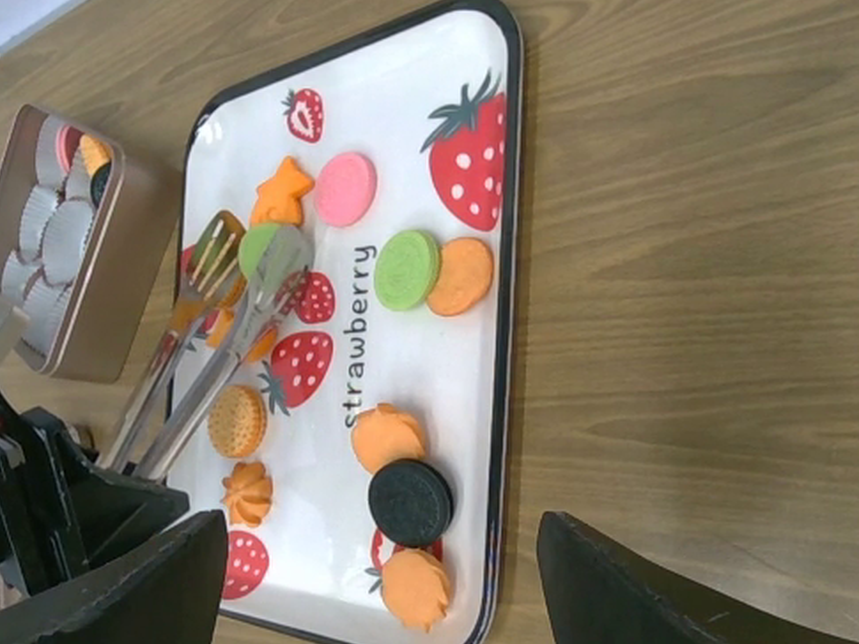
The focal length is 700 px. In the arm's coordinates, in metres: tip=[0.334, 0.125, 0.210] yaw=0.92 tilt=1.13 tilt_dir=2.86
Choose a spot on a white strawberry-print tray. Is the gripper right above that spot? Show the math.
White strawberry-print tray: pixel (433, 78)
Spot straight below the gripper: (653, 494)
Gap right in the image ≈ -0.105 m
Gap up in the image ≈ 0.233 m
Image right, in the arm's axes = (cos(yaw), sin(yaw)) = (cos(0.92), sin(0.92)) = (0.606, 0.796)
Image up, in the arm's axes = (-sin(yaw), cos(yaw)) = (-0.796, 0.606)
Move = gap right · image right + gap up · image up = -0.105 · (0.606, 0.796) + 0.233 · (-0.796, 0.606) = (-0.249, 0.058) m
Goal = tip + move = (0.334, 0.125) + (-0.249, 0.058) = (0.085, 0.183) m
Length of the move = √((-0.249)² + 0.058²) = 0.256 m
Lined up (within 0.02 m)? 0.256 ≥ 0.02, so no
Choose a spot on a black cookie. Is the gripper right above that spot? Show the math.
Black cookie: pixel (408, 492)
Spot straight below the gripper: (653, 494)
Gap right in the image ≈ -0.113 m
Gap up in the image ≈ 0.002 m
Image right, in the arm's axes = (cos(yaw), sin(yaw)) = (cos(0.92), sin(0.92)) = (0.606, 0.796)
Image up, in the arm's axes = (-sin(yaw), cos(yaw)) = (-0.796, 0.606)
Move = gap right · image right + gap up · image up = -0.113 · (0.606, 0.796) + 0.002 · (-0.796, 0.606) = (-0.070, -0.089) m
Goal = tip + move = (0.334, 0.125) + (-0.070, -0.089) = (0.264, 0.036) m
Length of the move = √((-0.070)² + (-0.089)²) = 0.113 m
Lined up (within 0.02 m)? 0.113 ≥ 0.02, so no
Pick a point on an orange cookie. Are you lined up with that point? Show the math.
Orange cookie: pixel (236, 423)
Spot straight below the gripper: (653, 494)
Gap right in the image ≈ -0.254 m
Gap up in the image ≈ 0.048 m
Image right, in the arm's axes = (cos(yaw), sin(yaw)) = (cos(0.92), sin(0.92)) = (0.606, 0.796)
Image up, in the arm's axes = (-sin(yaw), cos(yaw)) = (-0.796, 0.606)
Move = gap right · image right + gap up · image up = -0.254 · (0.606, 0.796) + 0.048 · (-0.796, 0.606) = (-0.192, -0.173) m
Goal = tip + move = (0.334, 0.125) + (-0.192, -0.173) = (0.142, -0.048) m
Length of the move = √((-0.192)² + (-0.173)²) = 0.258 m
Lined up (within 0.02 m)? 0.258 ≥ 0.02, so no
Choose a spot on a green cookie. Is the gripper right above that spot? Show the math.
Green cookie: pixel (408, 259)
Spot straight below the gripper: (653, 494)
Gap right in the image ≈ -0.118 m
Gap up in the image ≈ 0.128 m
Image right, in the arm's axes = (cos(yaw), sin(yaw)) = (cos(0.92), sin(0.92)) = (0.606, 0.796)
Image up, in the arm's axes = (-sin(yaw), cos(yaw)) = (-0.796, 0.606)
Move = gap right · image right + gap up · image up = -0.118 · (0.606, 0.796) + 0.128 · (-0.796, 0.606) = (-0.173, -0.016) m
Goal = tip + move = (0.334, 0.125) + (-0.173, -0.016) = (0.161, 0.109) m
Length of the move = √((-0.173)² + (-0.016)²) = 0.174 m
Lined up (within 0.02 m)? 0.174 ≥ 0.02, so no
